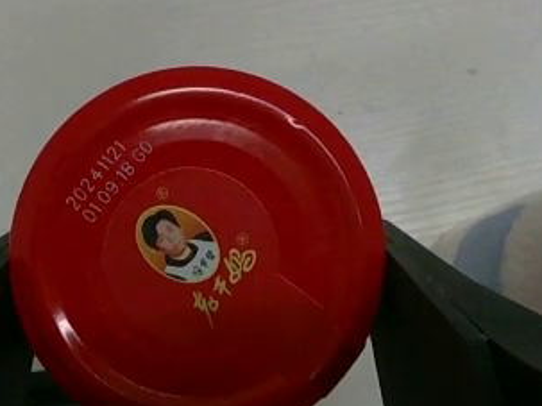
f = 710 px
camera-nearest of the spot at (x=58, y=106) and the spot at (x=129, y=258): The spot at (x=129, y=258)
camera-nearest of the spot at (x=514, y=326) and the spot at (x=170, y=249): The spot at (x=514, y=326)
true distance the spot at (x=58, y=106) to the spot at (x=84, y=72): 1.9 cm
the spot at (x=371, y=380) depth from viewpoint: 29.0 cm
